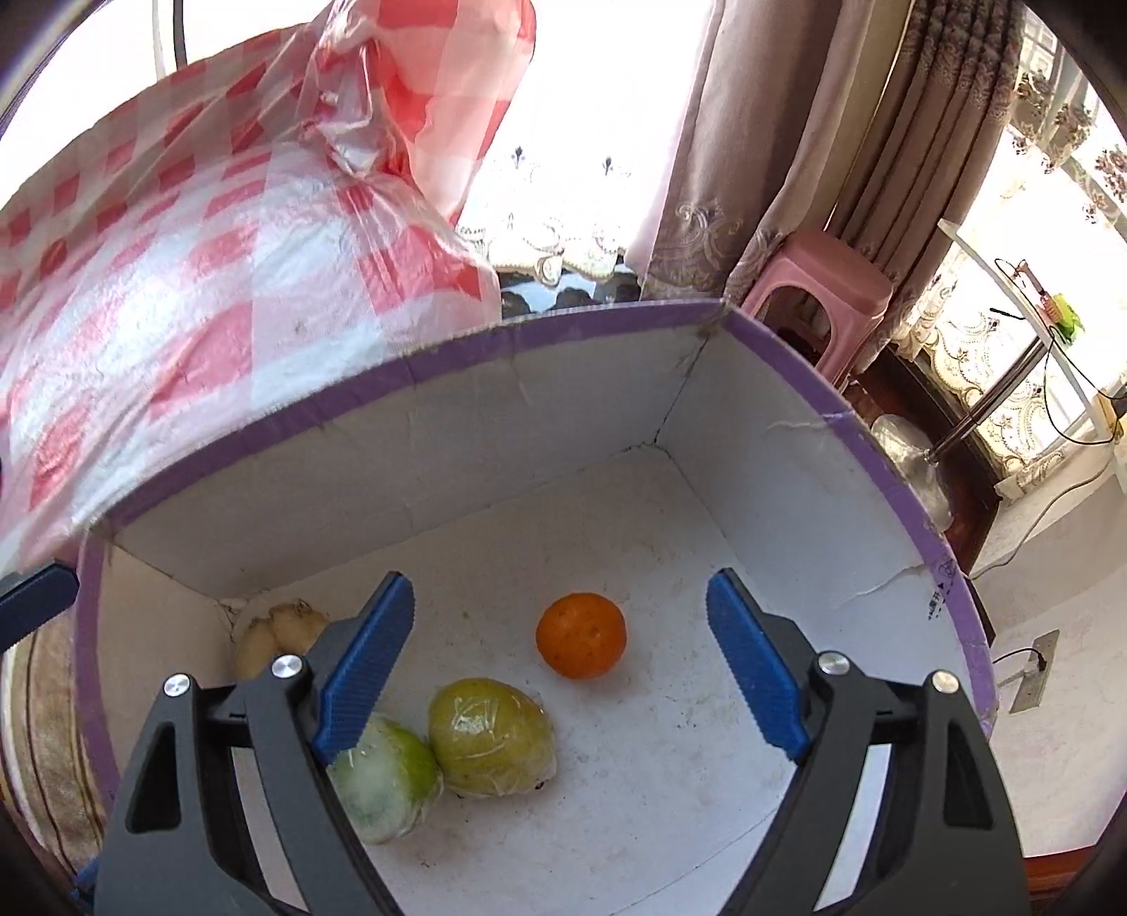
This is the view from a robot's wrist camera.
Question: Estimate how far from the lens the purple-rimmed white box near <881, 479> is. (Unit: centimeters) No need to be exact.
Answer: 15 centimeters.

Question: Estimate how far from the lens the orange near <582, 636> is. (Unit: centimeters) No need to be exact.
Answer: 18 centimeters.

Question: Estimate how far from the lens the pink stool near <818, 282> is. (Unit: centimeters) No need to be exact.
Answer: 75 centimeters.

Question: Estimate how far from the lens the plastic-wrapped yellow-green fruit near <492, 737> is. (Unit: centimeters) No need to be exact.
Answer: 16 centimeters.

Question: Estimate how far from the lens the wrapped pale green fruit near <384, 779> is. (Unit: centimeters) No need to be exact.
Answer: 12 centimeters.

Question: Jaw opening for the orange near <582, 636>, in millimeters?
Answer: 42 millimeters.

